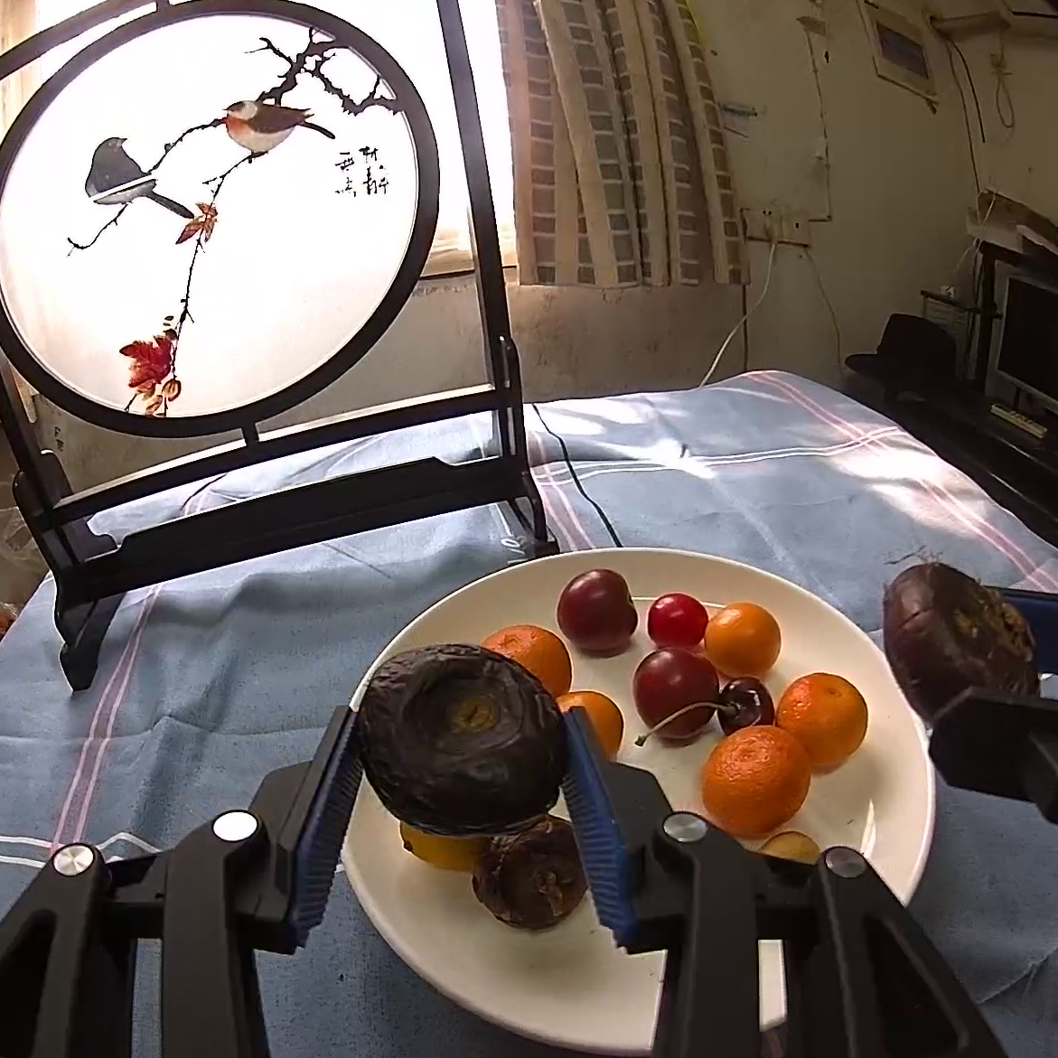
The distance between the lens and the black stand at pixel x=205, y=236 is 258 mm.
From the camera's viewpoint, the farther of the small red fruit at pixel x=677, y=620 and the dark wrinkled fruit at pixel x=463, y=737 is the small red fruit.
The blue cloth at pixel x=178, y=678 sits 301 mm from the camera.
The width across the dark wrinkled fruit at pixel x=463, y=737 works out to 41 mm.
